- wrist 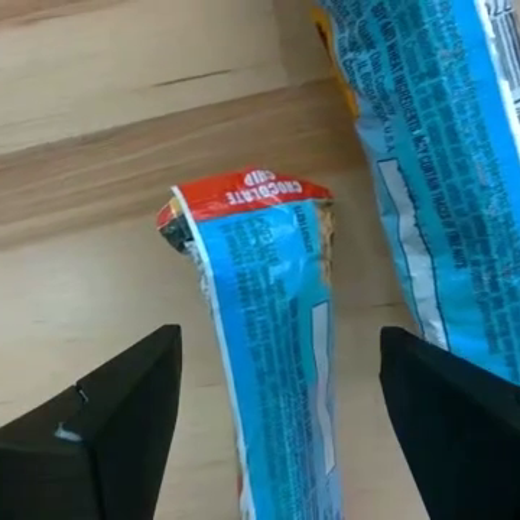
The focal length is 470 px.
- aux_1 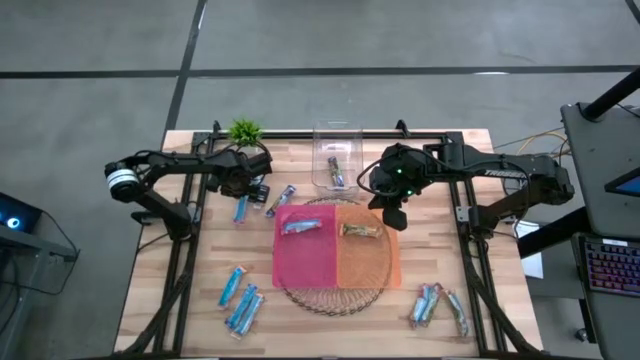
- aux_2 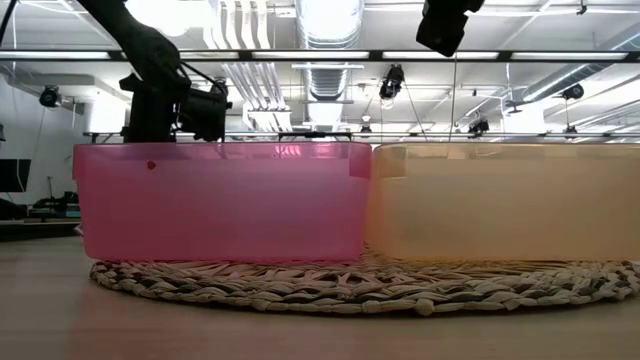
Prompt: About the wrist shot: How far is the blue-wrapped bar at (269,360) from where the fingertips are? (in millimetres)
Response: 17 millimetres

